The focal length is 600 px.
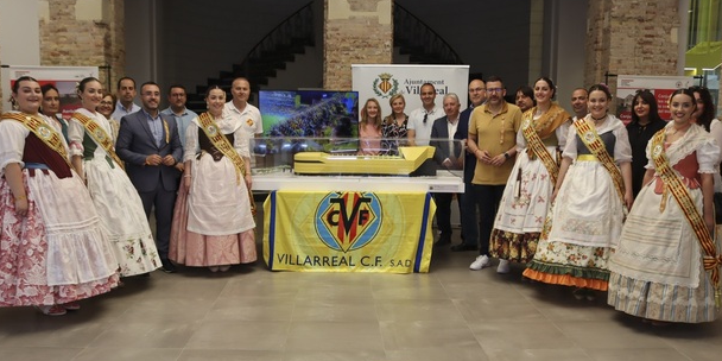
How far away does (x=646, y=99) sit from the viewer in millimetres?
4467

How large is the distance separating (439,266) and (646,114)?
2139 millimetres

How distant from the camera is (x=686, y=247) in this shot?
3.68m

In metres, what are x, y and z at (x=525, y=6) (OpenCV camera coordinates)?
(3.80, -4.03, 13.85)

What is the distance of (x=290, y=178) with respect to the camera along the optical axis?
524cm

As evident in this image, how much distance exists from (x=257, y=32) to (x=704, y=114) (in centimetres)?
1294

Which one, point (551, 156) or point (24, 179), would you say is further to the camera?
point (551, 156)

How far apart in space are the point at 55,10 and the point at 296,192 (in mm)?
5626

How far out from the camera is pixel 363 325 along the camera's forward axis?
12.7 ft

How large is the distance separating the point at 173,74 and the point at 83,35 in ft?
16.1

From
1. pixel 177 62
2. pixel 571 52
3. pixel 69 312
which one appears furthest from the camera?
pixel 177 62

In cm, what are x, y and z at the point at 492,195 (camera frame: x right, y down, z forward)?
(117, 13, 535)

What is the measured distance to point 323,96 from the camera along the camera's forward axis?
718 centimetres

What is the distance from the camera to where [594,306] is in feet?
14.2

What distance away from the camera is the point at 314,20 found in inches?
589

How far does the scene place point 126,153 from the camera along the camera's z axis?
4843 mm

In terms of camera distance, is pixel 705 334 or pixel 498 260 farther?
pixel 498 260

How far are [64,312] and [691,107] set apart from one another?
429 cm

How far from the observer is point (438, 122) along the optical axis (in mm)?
6288

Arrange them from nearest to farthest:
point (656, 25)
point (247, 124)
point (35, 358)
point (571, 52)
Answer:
point (35, 358)
point (247, 124)
point (656, 25)
point (571, 52)

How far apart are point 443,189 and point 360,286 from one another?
1107 millimetres

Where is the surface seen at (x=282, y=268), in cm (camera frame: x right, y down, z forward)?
(-69, 77, 519)

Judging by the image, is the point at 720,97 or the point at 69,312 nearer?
the point at 69,312
